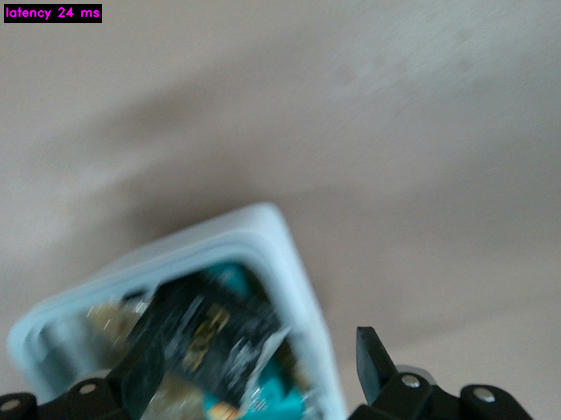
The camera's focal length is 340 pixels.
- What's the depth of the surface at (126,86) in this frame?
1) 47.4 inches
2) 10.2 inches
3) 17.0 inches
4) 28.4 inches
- 2
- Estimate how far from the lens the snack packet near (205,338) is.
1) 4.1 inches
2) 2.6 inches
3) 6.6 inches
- 3
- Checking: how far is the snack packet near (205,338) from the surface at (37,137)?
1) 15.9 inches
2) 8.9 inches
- 2
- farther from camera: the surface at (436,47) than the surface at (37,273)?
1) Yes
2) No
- 2
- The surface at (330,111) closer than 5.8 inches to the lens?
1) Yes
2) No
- 2
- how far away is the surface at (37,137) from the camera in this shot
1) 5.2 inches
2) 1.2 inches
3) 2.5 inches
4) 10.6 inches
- 4
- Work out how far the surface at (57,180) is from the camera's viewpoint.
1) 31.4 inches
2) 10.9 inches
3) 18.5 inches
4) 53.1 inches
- 2
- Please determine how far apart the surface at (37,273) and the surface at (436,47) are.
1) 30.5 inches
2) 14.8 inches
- 2
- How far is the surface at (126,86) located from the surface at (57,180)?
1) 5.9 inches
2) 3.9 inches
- 2
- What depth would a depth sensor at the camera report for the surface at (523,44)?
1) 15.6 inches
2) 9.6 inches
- 2
